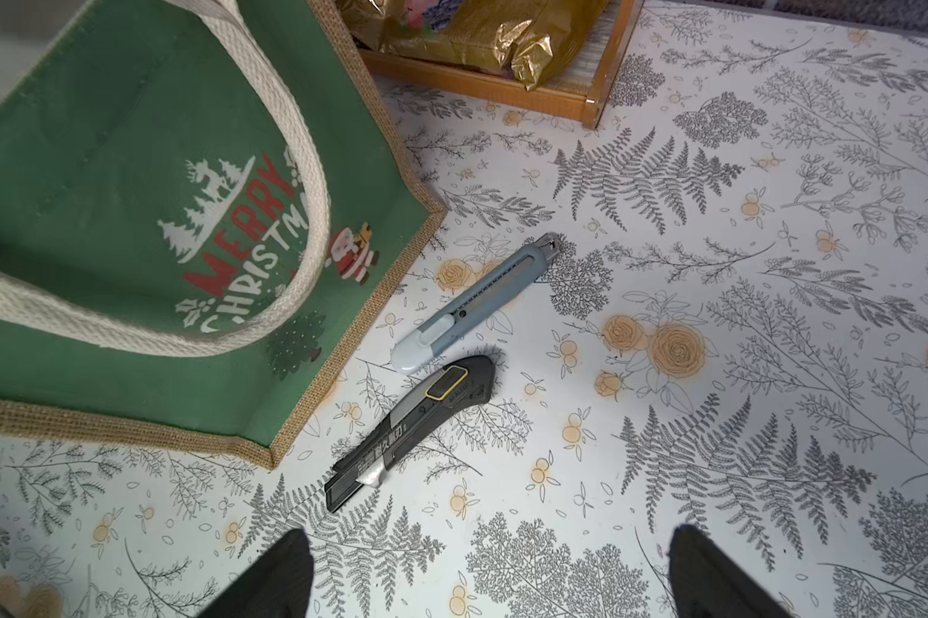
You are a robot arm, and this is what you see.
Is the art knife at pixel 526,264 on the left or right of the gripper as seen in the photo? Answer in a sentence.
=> Measured against the claw, the art knife at pixel 526,264 lies right.
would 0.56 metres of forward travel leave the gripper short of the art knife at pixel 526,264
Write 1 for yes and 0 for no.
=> 0
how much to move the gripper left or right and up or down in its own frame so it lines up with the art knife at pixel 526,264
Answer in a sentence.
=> The in-plane displacement from the gripper axis to the art knife at pixel 526,264 amounts to 0.032 metres right and 0.027 metres down.
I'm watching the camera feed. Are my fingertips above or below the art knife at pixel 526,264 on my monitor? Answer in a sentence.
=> In the photo, the fingertips are below the art knife at pixel 526,264.
